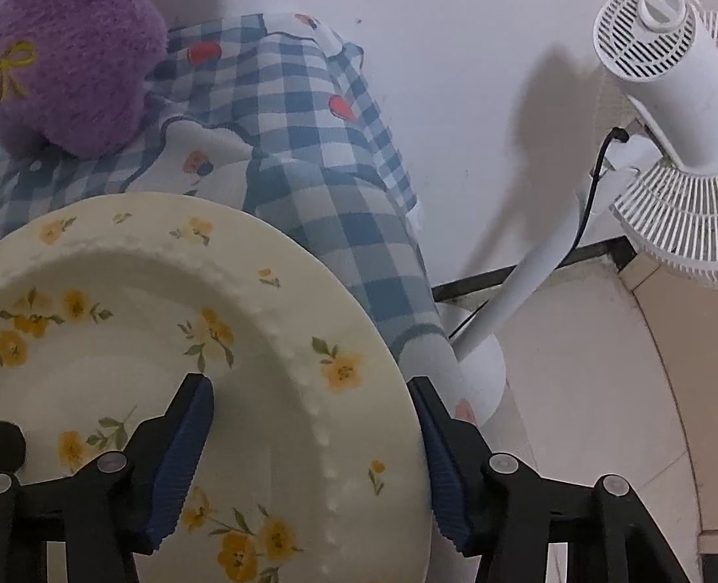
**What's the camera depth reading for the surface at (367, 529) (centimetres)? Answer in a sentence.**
From where the picture was taken, the surface at (367, 529) is about 8.4 cm away.

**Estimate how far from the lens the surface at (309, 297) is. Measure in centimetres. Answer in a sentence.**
The camera is separated from the surface at (309, 297) by 11.2 cm.

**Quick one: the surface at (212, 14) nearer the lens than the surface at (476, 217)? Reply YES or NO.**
YES

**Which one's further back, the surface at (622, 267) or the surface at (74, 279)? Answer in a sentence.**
Of the surface at (622, 267) and the surface at (74, 279), the one farther from the camera is the surface at (622, 267).

